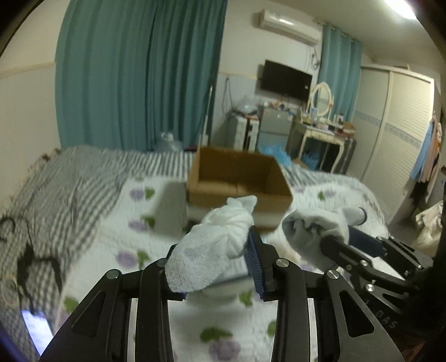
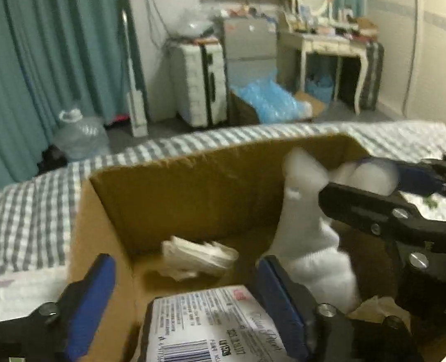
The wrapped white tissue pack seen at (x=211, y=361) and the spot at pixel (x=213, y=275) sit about 12 cm from each other.
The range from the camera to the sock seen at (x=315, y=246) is 18 cm.
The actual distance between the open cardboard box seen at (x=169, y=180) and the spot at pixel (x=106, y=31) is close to 191 cm.
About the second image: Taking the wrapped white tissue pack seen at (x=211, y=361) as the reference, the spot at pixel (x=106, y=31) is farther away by 142 cm.
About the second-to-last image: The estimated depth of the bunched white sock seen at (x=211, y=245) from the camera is 9 cm.
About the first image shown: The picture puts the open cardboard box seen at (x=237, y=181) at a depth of 52 cm.
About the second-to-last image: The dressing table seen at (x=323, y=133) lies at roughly 186 cm from the camera.
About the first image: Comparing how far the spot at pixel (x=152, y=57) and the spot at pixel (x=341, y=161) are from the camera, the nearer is the spot at pixel (x=152, y=57).
